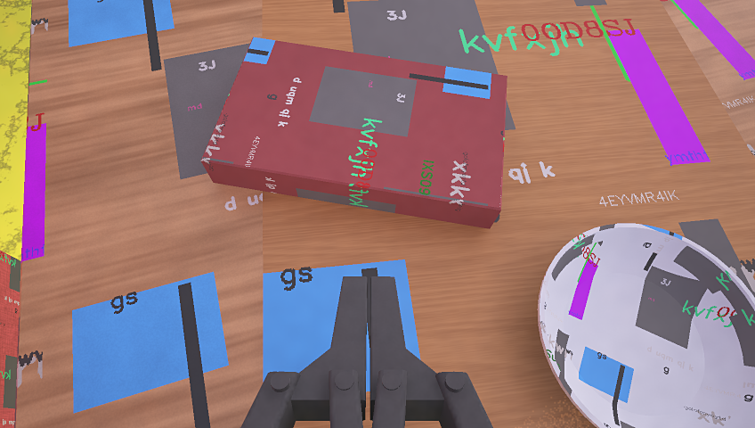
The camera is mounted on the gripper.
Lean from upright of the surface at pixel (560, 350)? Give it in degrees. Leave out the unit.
55

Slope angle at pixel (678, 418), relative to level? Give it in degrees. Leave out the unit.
32

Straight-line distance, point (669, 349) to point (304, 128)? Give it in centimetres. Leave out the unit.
19.6

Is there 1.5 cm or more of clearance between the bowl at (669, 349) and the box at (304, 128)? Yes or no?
yes

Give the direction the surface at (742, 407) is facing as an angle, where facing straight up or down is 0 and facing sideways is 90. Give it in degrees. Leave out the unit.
51

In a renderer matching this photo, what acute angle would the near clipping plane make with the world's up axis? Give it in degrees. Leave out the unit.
63

